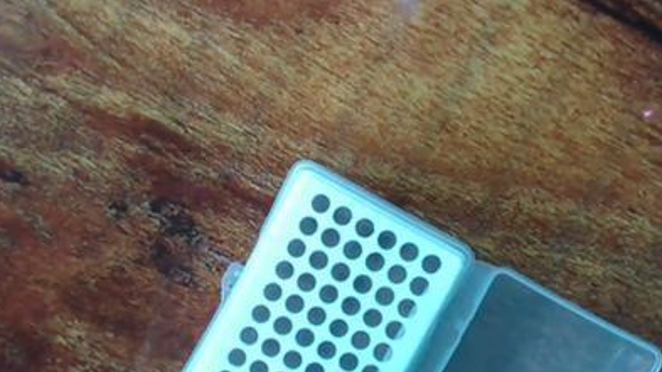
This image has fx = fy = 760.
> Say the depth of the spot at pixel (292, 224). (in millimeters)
318
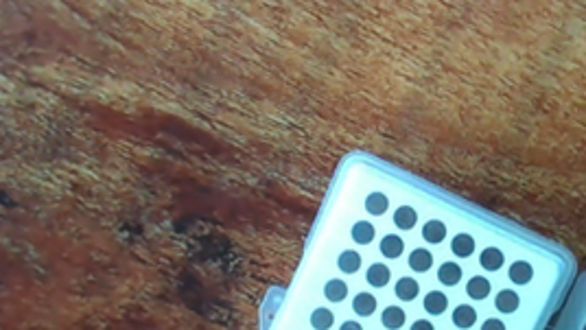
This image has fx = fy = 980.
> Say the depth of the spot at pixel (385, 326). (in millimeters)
321
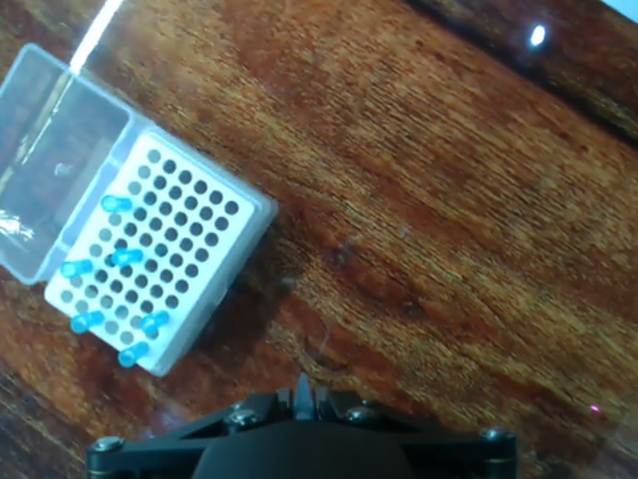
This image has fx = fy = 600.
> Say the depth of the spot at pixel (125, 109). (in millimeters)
390
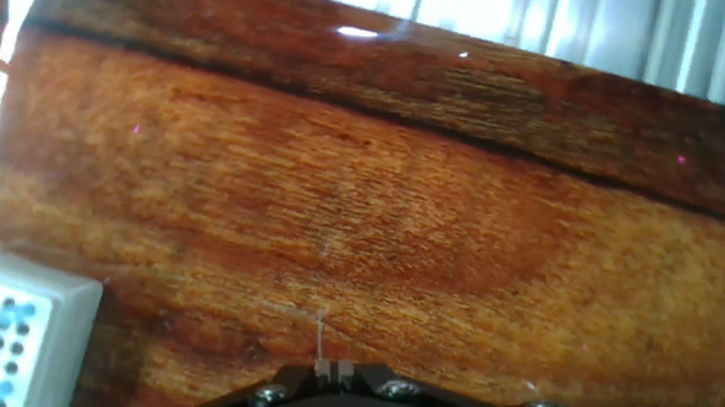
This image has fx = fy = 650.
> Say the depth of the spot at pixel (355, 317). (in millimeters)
395
